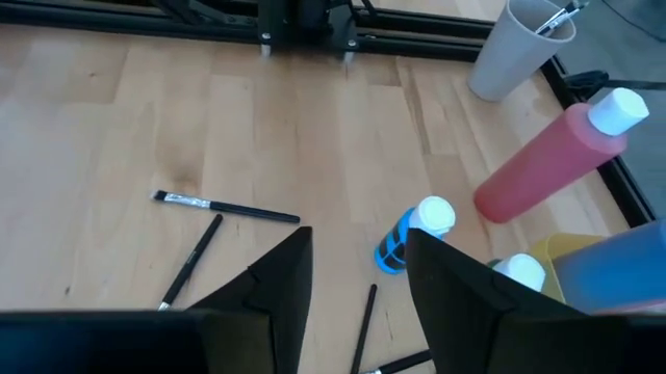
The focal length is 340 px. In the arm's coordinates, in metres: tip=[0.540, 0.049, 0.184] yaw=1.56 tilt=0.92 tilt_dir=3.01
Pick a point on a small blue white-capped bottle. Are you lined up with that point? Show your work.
Small blue white-capped bottle: at (393, 247)
Going straight down, the gripper lands at: (306, 331)
Gap right in the image: about 0.064 m
Gap up in the image: about 0.060 m
Image right, in the arm's axes = (cos(yaw), sin(yaw)) = (cos(1.56), sin(1.56)) = (0.011, 1.000)
Image up, in the arm's axes = (-sin(yaw), cos(yaw)) = (-1.000, 0.011)
Move = gap right * image right + gap up * image up = 0.064 * (0.011, 1.000) + 0.060 * (-1.000, 0.011) = (-0.059, 0.065) m
New position = tip + move = (0.540, 0.049) + (-0.059, 0.065) = (0.481, 0.114) m
Length of the move = sqrt((-0.059)^2 + 0.065^2) = 0.088 m
Lined up (within 0.02 m)? 0.088 >= 0.02, so no
